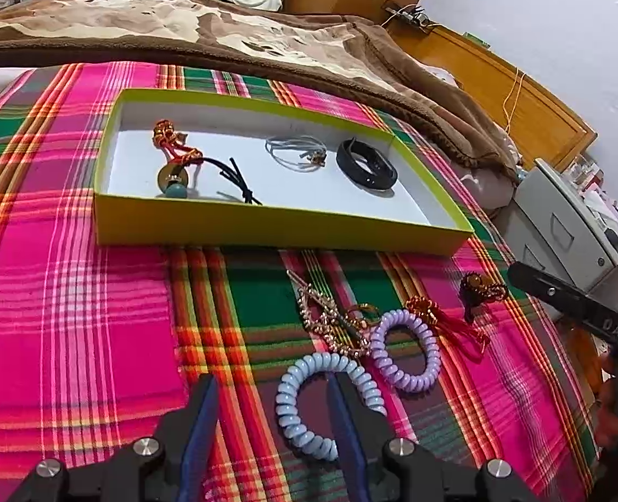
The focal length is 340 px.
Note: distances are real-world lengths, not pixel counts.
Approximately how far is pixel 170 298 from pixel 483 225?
36.5cm

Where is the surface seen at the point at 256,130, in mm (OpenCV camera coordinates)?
(-45, -110, 291)

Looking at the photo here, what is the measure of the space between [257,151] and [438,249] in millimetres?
168

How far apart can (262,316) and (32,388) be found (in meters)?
0.115

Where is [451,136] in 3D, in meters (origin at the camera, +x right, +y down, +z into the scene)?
(0.361, -0.294, 0.763)

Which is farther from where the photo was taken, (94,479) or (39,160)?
(39,160)

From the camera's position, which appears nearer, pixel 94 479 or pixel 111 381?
pixel 94 479

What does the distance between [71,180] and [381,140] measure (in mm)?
297

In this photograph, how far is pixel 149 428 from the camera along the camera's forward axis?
0.349 feet

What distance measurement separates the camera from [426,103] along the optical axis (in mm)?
989

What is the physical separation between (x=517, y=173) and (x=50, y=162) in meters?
1.152

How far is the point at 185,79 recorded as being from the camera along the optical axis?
0.339 m

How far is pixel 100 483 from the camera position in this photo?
0.182ft

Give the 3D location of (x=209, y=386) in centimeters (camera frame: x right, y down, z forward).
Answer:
(-3.3, 4.5, 10.3)

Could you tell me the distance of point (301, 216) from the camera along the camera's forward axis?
184 mm

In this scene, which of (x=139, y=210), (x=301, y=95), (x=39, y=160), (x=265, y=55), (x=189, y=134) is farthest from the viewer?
(x=265, y=55)

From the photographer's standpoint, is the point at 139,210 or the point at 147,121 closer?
the point at 139,210

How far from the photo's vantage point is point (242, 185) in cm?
20.9

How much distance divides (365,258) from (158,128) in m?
0.184

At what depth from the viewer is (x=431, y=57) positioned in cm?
157.4

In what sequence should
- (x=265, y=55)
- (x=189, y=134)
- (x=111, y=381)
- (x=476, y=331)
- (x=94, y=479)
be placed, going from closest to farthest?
1. (x=94, y=479)
2. (x=111, y=381)
3. (x=476, y=331)
4. (x=189, y=134)
5. (x=265, y=55)

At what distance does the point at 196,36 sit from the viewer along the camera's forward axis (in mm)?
705

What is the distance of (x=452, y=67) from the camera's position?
1.471 meters
